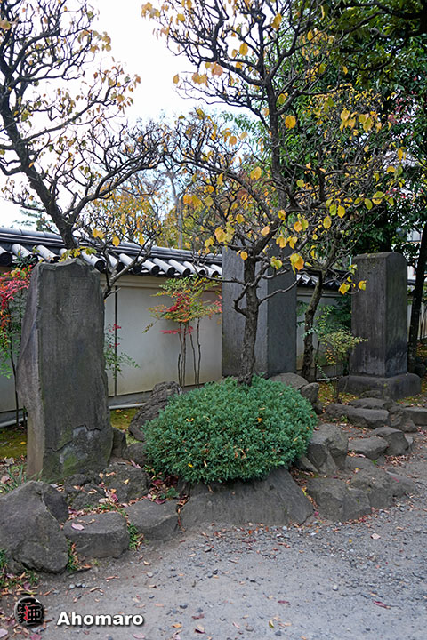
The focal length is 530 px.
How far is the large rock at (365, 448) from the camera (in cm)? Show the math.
Endpoints: (349, 440), (385, 453)
Physical size ≈ 37.8 cm
Apparent size = √((385 - 349)² + (453 - 440)²) = 38 px
Depth = focal length × physical size / apparent size = 530 × 37.8 / 38 = 527.2 cm
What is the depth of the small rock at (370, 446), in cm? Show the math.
Endpoints: (349, 440), (385, 452)
Physical size ≈ 38.0 cm
Apparent size = √((385 - 349)² + (452 - 440)²) = 38 px
Depth = focal length × physical size / apparent size = 530 × 38.0 / 38 = 530.0 cm
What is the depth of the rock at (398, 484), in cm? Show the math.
Endpoints: (386, 472), (413, 493)
Physical size ≈ 28.5 cm
Apparent size = √((413 - 386)² + (493 - 472)²) = 34 px
Depth = focal length × physical size / apparent size = 530 × 28.5 / 34 = 444.3 cm
